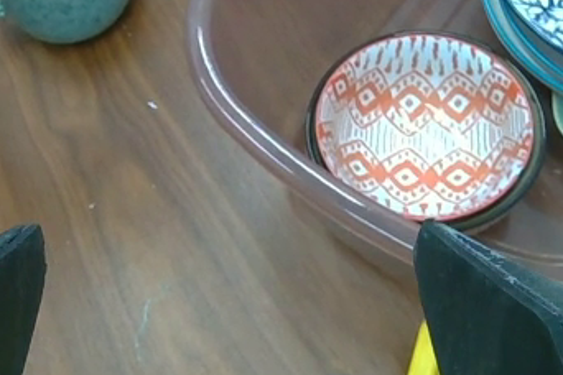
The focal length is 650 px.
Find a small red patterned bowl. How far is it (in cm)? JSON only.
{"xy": [427, 124], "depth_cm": 40.6}
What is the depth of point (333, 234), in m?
0.415
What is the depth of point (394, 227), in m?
0.245
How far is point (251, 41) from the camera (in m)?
0.359
